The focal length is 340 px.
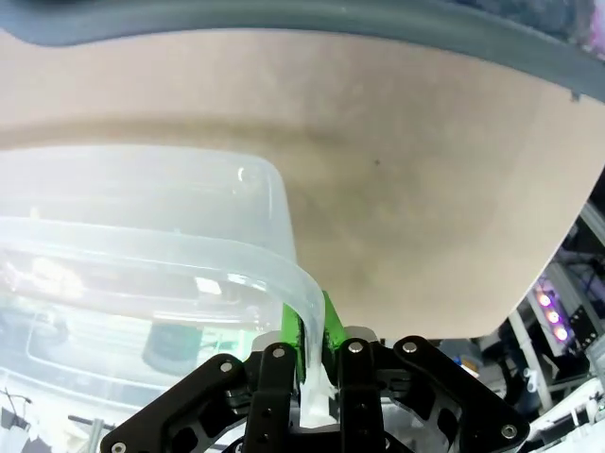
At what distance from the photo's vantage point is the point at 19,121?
0.166 metres

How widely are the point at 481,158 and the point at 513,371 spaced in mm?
2368

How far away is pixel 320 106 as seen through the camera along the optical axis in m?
0.174

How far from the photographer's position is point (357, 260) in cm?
24.8

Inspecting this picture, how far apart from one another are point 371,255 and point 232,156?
121mm

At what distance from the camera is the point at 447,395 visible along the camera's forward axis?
8.9 cm

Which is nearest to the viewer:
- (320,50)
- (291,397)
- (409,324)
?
(291,397)

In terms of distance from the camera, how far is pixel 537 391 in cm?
109.3

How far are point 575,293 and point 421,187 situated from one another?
4.166 ft

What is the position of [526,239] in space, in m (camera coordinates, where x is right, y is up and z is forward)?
(0.176, -0.005, 0.237)

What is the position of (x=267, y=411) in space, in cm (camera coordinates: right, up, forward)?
(-1.1, -5.0, 8.7)

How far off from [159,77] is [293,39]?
0.245ft

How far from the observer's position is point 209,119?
0.178 metres

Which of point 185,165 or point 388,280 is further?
point 388,280

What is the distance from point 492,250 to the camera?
0.804ft

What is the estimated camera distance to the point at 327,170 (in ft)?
0.656

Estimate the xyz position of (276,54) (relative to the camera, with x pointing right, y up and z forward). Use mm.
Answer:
(-15, 90, 156)

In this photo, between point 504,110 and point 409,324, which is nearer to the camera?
point 504,110

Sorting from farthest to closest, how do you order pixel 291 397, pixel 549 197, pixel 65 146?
pixel 549 197, pixel 65 146, pixel 291 397

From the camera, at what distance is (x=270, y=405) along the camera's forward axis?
0.288ft

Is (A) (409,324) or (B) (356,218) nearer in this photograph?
(B) (356,218)

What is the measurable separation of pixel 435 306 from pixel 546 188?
0.142 meters

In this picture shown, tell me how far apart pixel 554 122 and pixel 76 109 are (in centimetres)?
29.8
